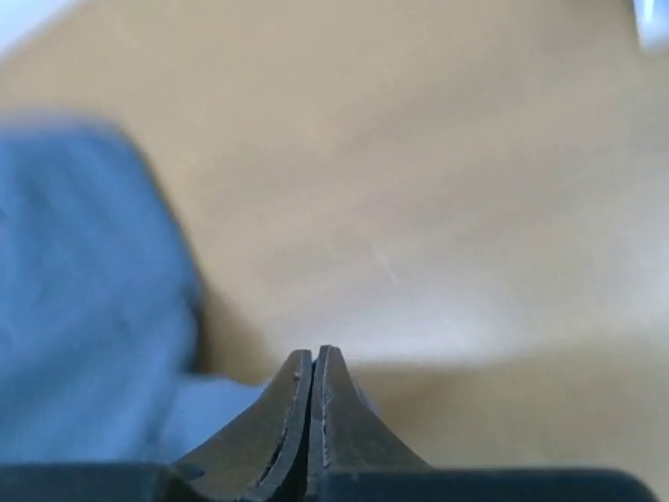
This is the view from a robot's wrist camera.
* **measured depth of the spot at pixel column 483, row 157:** 32.4 centimetres
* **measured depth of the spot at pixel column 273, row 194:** 38.4 centimetres
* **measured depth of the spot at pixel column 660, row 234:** 27.9 centimetres
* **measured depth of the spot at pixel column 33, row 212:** 46.3 centimetres
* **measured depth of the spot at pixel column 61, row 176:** 46.2 centimetres
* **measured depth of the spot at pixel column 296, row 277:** 36.7 centimetres
